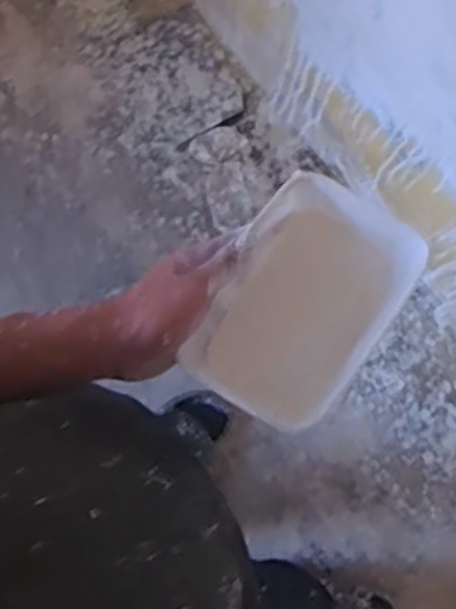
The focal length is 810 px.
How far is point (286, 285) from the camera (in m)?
0.552
